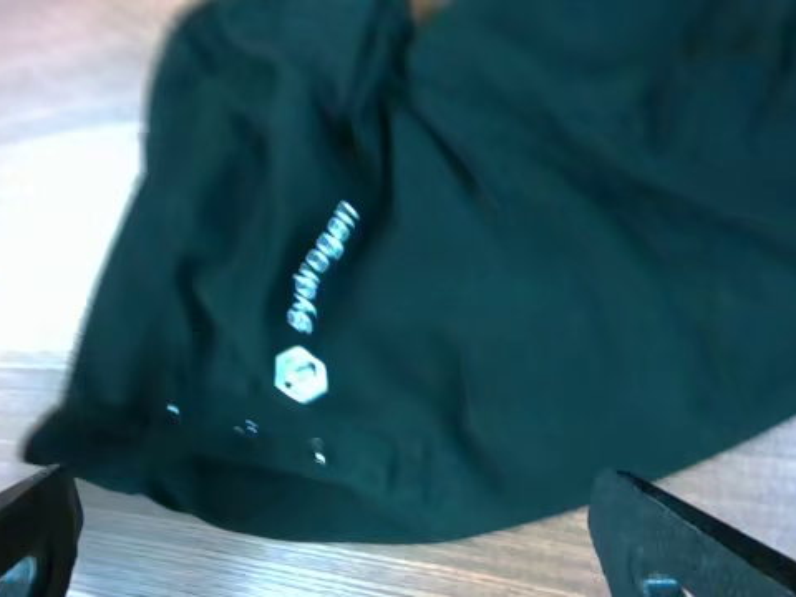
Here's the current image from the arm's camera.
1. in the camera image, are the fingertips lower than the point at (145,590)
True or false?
False
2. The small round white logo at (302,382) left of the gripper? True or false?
True
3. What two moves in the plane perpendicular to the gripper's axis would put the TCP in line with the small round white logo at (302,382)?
2.2cm to the left, then 7.5cm down
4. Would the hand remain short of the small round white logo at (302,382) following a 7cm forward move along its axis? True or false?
True
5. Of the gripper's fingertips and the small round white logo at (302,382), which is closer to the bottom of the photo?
The gripper's fingertips
